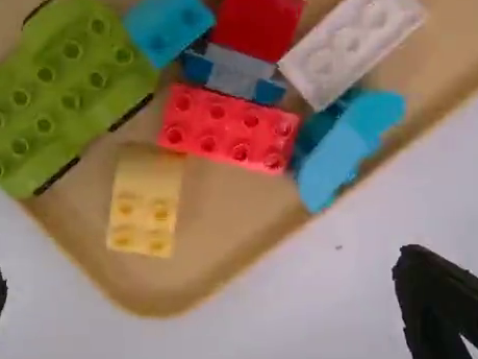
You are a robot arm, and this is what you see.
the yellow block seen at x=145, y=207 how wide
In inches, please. ~1.3 in
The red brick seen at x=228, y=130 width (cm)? ~3.2 cm
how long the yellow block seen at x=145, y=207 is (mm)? ~53 mm
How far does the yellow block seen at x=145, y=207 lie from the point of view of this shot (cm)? ~19.5 cm
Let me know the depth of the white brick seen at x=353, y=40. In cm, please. ~18.5 cm
